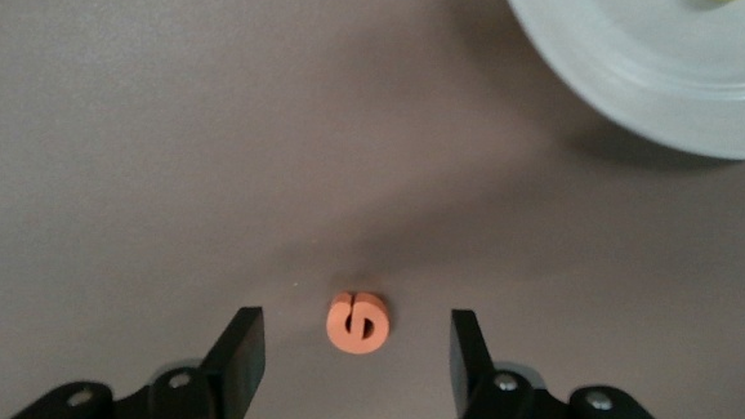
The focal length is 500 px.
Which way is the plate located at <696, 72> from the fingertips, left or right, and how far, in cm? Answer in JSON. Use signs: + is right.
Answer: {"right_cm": 12.0}
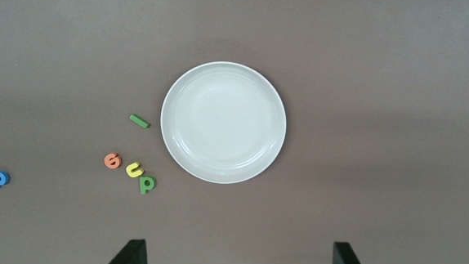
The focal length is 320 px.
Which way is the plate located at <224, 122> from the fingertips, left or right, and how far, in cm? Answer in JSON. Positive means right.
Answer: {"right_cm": -5.0}
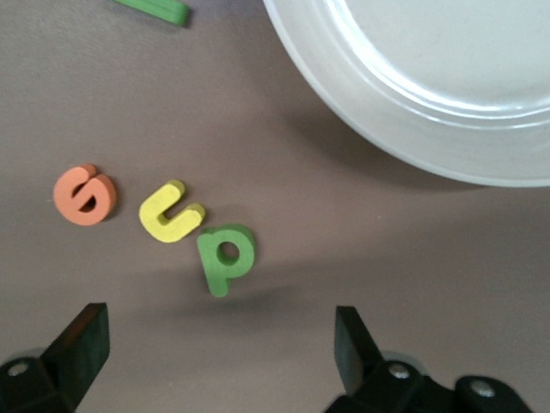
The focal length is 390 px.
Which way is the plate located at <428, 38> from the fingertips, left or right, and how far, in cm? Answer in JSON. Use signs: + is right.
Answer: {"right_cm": 7.8}
